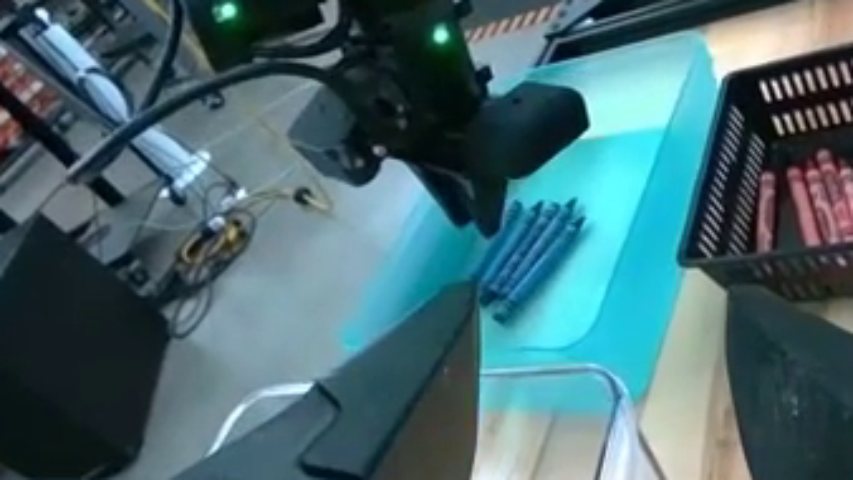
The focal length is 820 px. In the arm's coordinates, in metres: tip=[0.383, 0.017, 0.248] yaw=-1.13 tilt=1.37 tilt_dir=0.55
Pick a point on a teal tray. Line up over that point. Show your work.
Teal tray: pixel (617, 317)
Spot straight below the gripper: below the picture
Gap right in the picture ≈ -0.068 m
Gap up in the picture ≈ 0.220 m
Picture right, in the arm's axes = (cos(yaw), sin(yaw)) = (cos(-1.13), sin(-1.13)) = (0.427, -0.904)
Picture up, in the arm's axes = (-sin(yaw), cos(yaw)) = (0.904, 0.427)
Move = gap right × picture right + gap up × picture up = -0.068 × (0.427, -0.904) + 0.220 × (0.904, 0.427) = (0.170, 0.155) m
Goal = tip + move = (0.383, 0.017) + (0.170, 0.155) = (0.553, 0.172) m
Length of the move = √(0.170² + 0.155²) = 0.230 m
Lined up before the move (within 0.02 m)? 0.230 ≥ 0.02, so no
